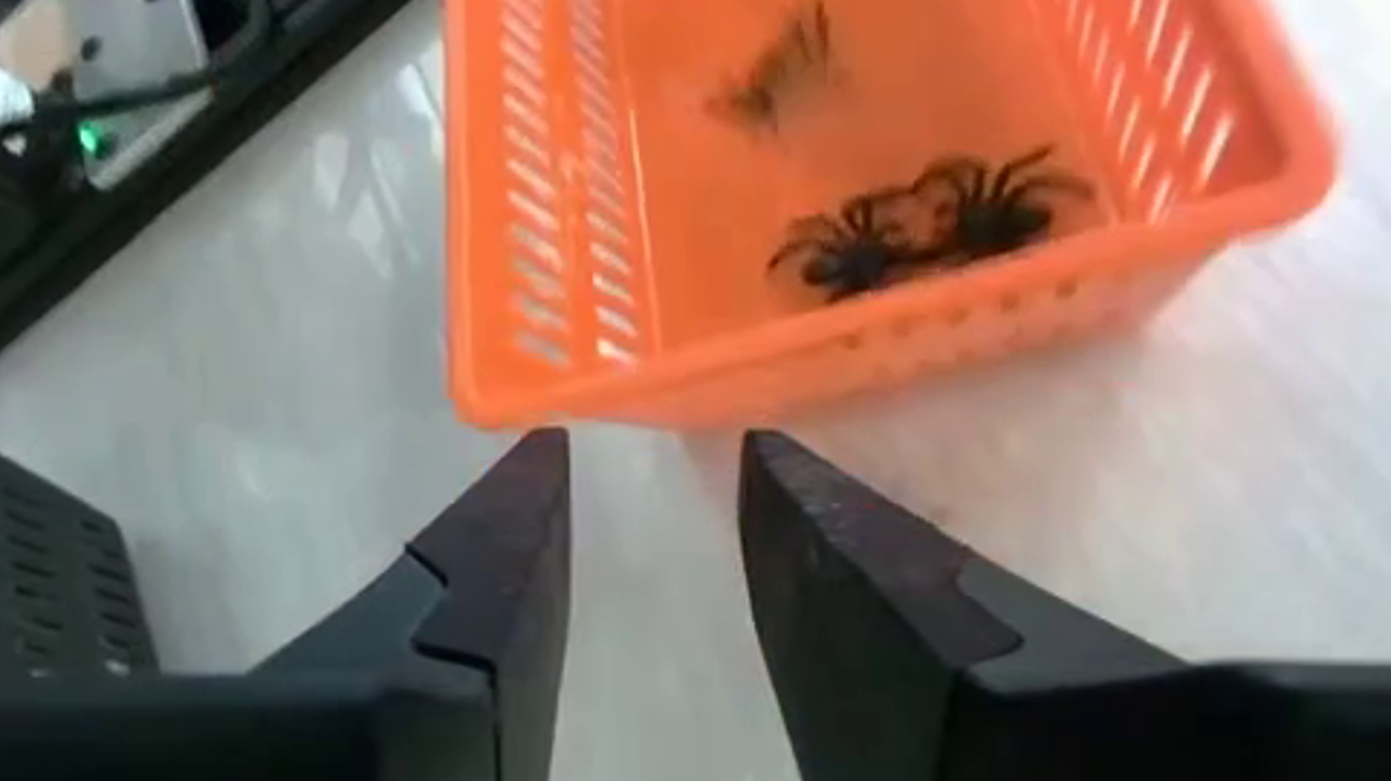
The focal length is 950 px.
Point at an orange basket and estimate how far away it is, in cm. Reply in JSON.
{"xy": [883, 99], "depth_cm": 18.6}
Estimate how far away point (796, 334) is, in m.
0.119
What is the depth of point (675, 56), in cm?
21.5
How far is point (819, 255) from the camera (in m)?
0.180
